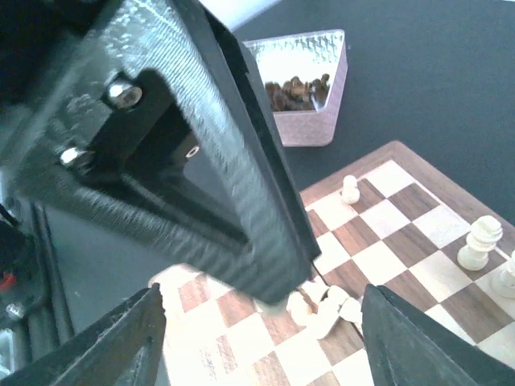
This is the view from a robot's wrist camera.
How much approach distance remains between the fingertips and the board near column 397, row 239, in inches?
about 5.7 in

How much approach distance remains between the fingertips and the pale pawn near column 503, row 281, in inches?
about 3.8 in

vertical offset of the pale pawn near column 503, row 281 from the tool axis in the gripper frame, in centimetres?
down 7.5 cm

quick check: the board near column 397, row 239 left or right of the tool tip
right

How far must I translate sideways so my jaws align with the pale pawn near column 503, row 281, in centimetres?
right 16.5 cm

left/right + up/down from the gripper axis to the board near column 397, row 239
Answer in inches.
right 4.4 in and down 2.9 in

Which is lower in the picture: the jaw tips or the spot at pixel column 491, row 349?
the spot at pixel column 491, row 349

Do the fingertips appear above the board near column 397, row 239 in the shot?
no

